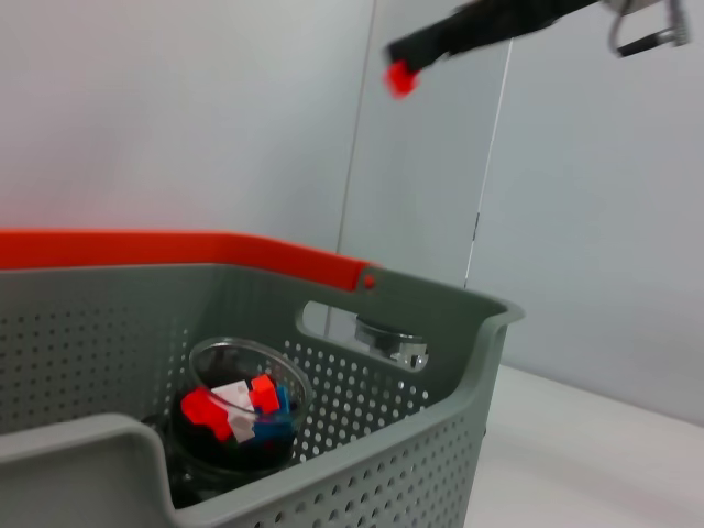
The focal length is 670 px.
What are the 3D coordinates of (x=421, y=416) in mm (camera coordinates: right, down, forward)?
(34, 66, 297)

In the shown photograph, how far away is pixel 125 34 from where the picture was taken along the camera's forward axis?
437mm

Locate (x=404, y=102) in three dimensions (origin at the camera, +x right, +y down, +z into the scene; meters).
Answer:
(0.064, -0.179, 0.723)

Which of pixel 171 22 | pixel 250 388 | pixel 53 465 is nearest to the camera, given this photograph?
pixel 53 465

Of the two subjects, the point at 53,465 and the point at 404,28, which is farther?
the point at 404,28

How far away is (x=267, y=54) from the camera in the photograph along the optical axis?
0.543 meters

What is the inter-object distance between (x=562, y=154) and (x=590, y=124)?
5.1 cm

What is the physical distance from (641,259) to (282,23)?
1.868ft

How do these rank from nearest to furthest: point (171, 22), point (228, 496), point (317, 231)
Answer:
point (228, 496)
point (171, 22)
point (317, 231)

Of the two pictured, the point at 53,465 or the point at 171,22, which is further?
the point at 171,22

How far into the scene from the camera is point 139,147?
465 millimetres

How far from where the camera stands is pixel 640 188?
2.830 feet

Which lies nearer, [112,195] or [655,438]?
[112,195]

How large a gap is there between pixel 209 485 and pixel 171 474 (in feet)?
0.097

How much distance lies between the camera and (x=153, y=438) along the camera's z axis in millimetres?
168

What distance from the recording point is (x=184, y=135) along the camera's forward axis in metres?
0.493

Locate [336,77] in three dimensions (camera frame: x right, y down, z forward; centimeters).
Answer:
(-0.8, -17.6, 61.9)

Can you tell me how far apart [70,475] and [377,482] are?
146 mm

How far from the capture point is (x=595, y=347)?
909 millimetres

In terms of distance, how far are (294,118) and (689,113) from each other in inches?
20.62

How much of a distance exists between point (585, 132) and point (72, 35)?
0.690 m

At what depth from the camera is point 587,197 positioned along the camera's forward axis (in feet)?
2.960

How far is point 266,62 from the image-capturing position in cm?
54.3
